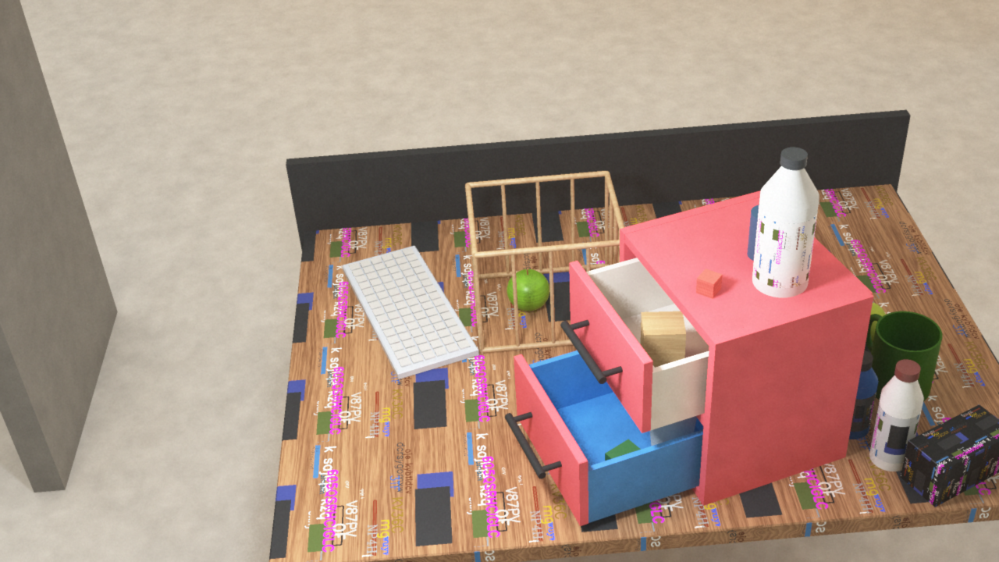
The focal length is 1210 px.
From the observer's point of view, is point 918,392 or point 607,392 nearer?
point 918,392

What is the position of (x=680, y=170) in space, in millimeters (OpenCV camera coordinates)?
(317, -193, 2117)

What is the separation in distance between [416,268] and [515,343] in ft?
0.795

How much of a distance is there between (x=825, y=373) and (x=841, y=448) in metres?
0.159

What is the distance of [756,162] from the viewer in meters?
2.117

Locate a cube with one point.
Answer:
(709, 283)

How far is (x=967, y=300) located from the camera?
2.856 metres

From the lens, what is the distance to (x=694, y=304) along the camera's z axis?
148.4 centimetres

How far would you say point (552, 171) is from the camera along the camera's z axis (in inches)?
82.67

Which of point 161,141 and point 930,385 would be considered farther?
point 161,141

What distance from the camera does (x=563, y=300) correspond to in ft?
6.396

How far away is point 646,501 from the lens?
1.579 m

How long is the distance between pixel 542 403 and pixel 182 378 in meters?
1.441

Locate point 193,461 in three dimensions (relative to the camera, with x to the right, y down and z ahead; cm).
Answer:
(-64.8, 38.3, 256.7)

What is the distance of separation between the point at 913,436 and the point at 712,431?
0.951ft

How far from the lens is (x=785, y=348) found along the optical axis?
147.1cm

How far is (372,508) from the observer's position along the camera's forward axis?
1.617m

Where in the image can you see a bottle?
(897, 417)

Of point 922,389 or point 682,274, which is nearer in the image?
point 682,274
